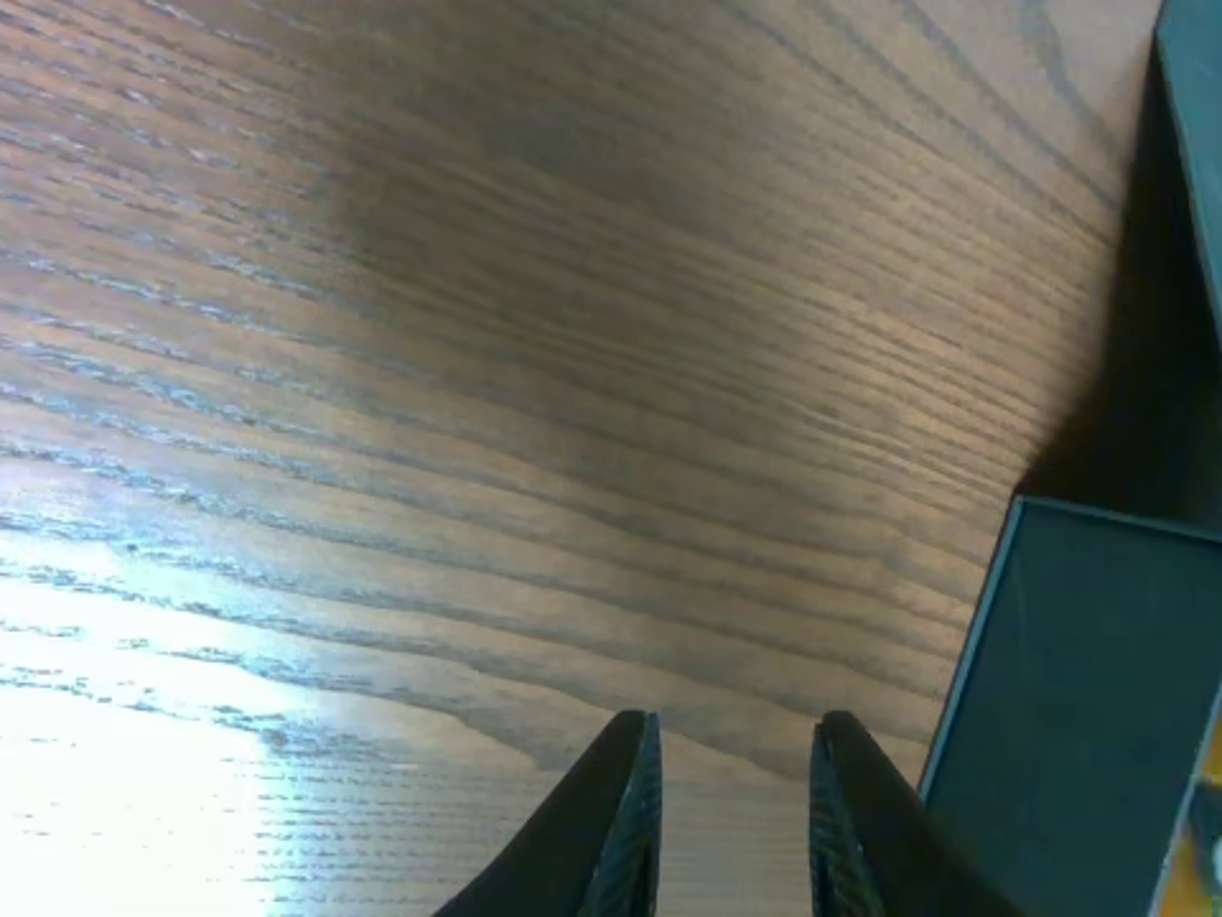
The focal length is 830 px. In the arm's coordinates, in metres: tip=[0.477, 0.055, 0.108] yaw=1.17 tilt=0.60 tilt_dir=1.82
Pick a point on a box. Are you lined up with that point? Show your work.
Box: at (1106, 689)
Going straight down, the gripper lands at: (489, 554)
Gap right in the image ~ 0.158 m
Gap up in the image ~ -0.044 m
Image right, in the arm's axes = (cos(yaw), sin(yaw)) = (cos(1.17), sin(1.17)) = (0.390, 0.921)
Image up, in the arm's axes = (-sin(yaw), cos(yaw)) = (-0.921, 0.390)
Move = gap right * image right + gap up * image up = 0.158 * (0.390, 0.921) + (-0.044) * (-0.921, 0.390) = (0.102, 0.128) m
Target = tip + move = (0.477, 0.055) + (0.102, 0.128) = (0.579, 0.183) m
Distance to move = sqrt(0.102**2 + 0.128**2) = 0.164 m
Lined up (within 0.02 m)? 0.164 >= 0.02, so no
